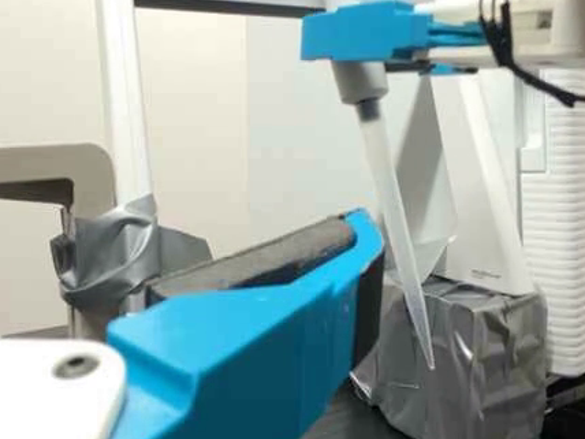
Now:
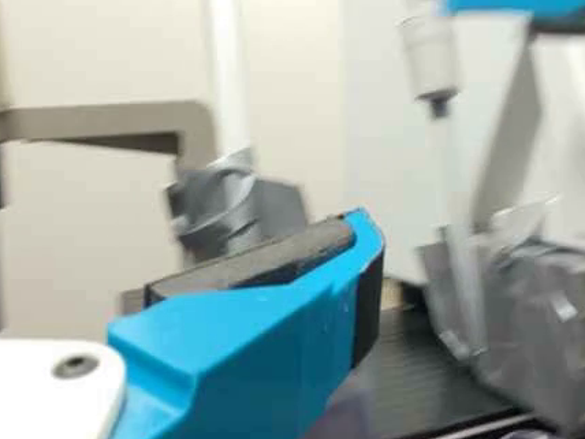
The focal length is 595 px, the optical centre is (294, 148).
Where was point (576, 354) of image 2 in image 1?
[479, 392]
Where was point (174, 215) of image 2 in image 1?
[62, 270]
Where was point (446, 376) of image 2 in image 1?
[351, 419]
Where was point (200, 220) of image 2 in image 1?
[92, 276]
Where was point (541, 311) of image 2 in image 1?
[448, 349]
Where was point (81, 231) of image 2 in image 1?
out of view
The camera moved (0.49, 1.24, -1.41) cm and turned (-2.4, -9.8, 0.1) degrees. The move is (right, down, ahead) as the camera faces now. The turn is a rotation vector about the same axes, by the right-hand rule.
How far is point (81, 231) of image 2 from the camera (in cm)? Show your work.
Match in image 1: out of view, so can't triangulate
Depth by eye ≈ 99.6 cm
